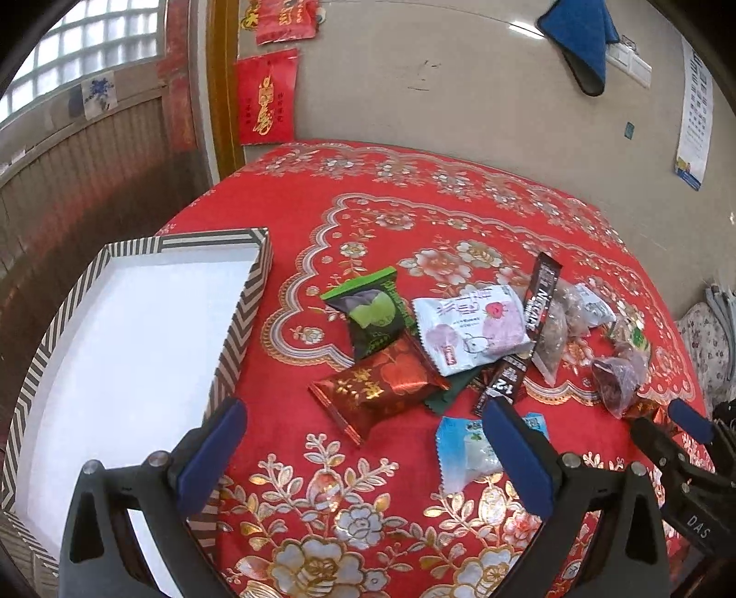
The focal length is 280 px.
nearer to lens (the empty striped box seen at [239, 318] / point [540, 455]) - Point [540, 455].
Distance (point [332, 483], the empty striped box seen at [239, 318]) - 4.7 inches.
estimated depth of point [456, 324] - 7.1 inches.
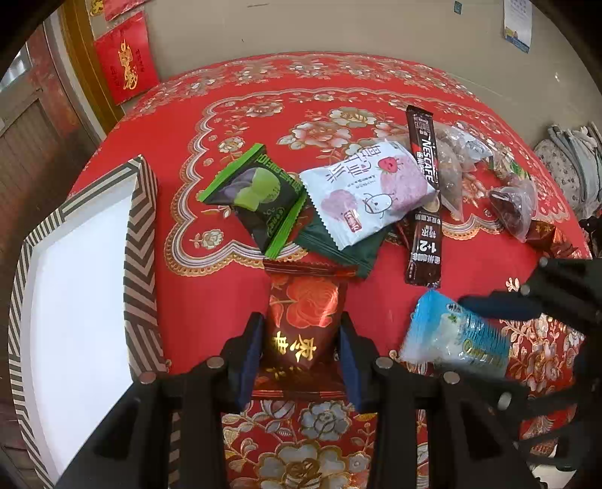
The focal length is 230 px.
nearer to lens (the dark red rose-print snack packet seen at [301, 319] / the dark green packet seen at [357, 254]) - The dark red rose-print snack packet.
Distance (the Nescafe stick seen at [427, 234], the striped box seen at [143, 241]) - 7.5 inches.
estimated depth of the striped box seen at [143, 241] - 5.2 inches.
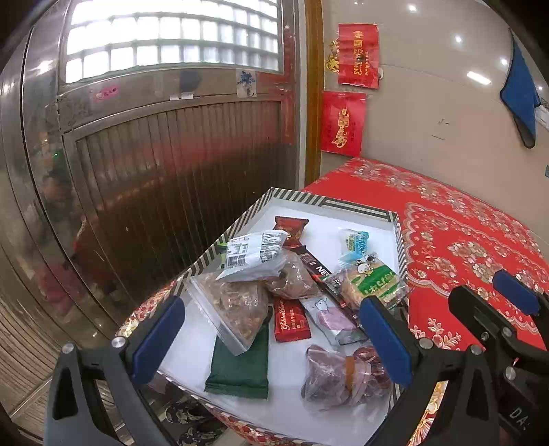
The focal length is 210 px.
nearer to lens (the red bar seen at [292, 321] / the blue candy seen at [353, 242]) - The red bar.
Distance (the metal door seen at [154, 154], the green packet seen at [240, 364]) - 15.8 inches.
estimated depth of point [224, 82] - 15.8 inches.
